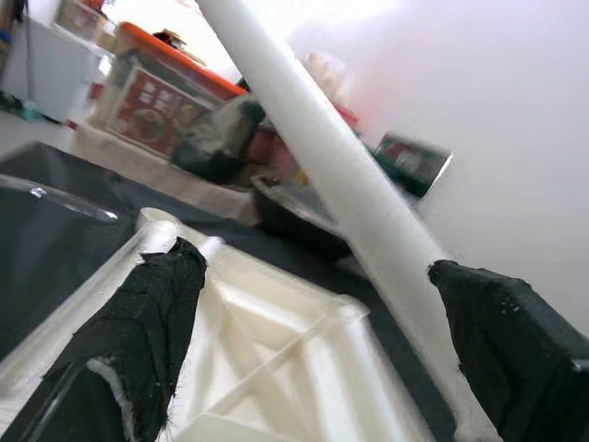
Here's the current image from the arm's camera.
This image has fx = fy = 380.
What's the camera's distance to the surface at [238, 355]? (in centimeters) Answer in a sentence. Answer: The distance from the camera to the surface at [238, 355] is 36.9 cm.
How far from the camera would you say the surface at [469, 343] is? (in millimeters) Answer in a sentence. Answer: The surface at [469, 343] has a depth from the camera of 84 mm.
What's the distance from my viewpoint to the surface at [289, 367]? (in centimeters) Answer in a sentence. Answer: The range from the camera to the surface at [289, 367] is 38.6 cm.
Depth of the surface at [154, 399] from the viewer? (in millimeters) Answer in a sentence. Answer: The camera is separated from the surface at [154, 399] by 69 mm.
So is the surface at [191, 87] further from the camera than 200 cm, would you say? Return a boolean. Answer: False
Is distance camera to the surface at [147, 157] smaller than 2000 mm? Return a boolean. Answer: True
